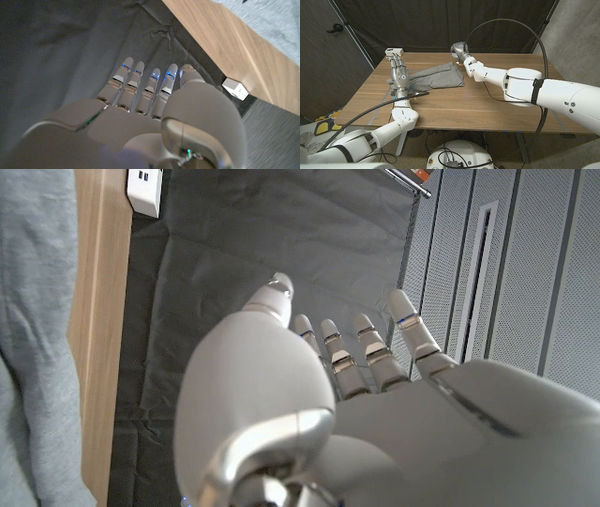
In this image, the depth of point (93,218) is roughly 30.0 centimetres.
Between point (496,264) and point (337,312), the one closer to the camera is point (337,312).
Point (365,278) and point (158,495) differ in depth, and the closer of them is point (158,495).
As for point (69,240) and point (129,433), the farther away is point (129,433).
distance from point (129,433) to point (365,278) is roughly 73.8 centimetres
